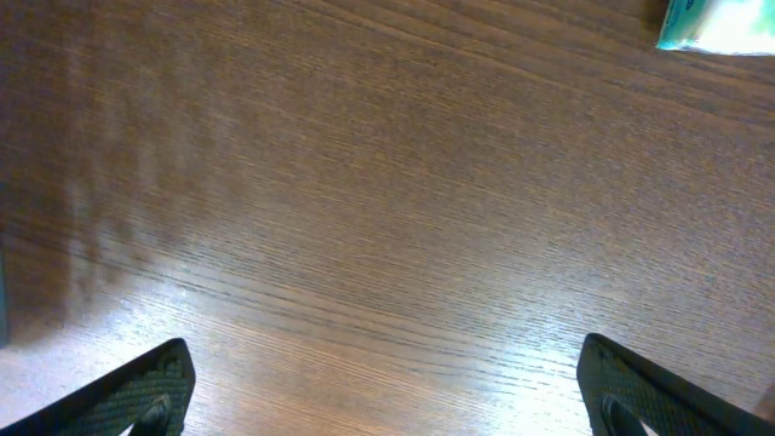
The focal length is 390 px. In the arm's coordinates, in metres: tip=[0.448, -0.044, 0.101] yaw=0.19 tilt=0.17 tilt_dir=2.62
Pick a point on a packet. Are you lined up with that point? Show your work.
Packet: at (715, 26)
Going straight down, the gripper lands at: (414, 214)
Gap right in the picture: about 0.096 m
Gap up in the picture: about 0.080 m
Picture right, in the arm's axes = (cos(yaw), sin(yaw)) = (cos(0.19), sin(0.19)) = (0.982, 0.189)
Picture up, in the arm's axes = (-sin(yaw), cos(yaw)) = (-0.189, 0.982)
Move = gap right * picture right + gap up * picture up = 0.096 * (0.982, 0.189) + 0.080 * (-0.189, 0.982) = (0.079, 0.097) m
Target = tip + move = (0.448, -0.044) + (0.079, 0.097) = (0.527, 0.053) m
Length of the move = sqrt(0.079^2 + 0.097^2) = 0.125 m
Lined up (within 0.02 m)? 0.125 >= 0.02, so no
